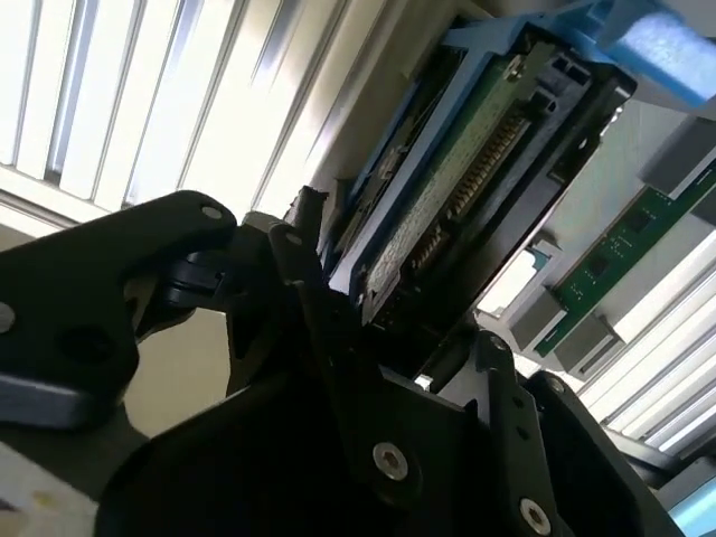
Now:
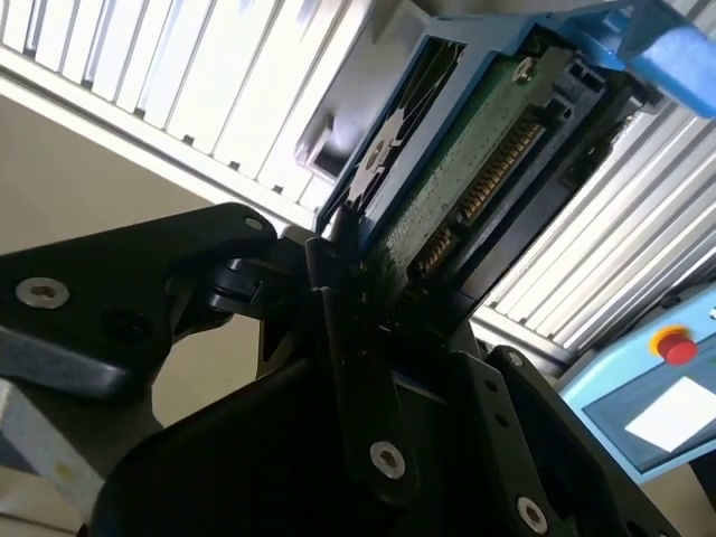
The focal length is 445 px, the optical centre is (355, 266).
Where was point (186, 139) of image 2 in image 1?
hidden
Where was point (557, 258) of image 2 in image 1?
[657, 348]
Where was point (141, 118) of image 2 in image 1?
[55, 186]
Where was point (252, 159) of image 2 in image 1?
hidden
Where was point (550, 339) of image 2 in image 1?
[642, 442]
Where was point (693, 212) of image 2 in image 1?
out of view
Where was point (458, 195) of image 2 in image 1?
moved
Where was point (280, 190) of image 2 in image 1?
hidden
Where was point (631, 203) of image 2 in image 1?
out of view
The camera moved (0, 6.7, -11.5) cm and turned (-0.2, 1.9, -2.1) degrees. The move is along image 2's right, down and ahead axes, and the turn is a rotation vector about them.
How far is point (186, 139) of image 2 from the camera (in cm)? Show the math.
Match in image 1: hidden, so can't triangulate
Depth by eye ≈ 35.9 cm
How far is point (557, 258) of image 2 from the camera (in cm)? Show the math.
Match in image 1: (657, 348)
Lens distortion: small
Without the rotation = (657, 348) rotated by (0.2, -1.9, 2.1) degrees = (633, 355)
Disparity in y = 355 - 258 = 97 px
Pixels from centre = 355 - 266 = 89 px
Depth = (focal length * move down - pixels from centre * move ahead) / disparity = (445 * 6.7 - 89 * (-11.5)) / 97 = (2981.5 - (-1023.5)) / 97 = 4005 / 97 = 41.3 cm
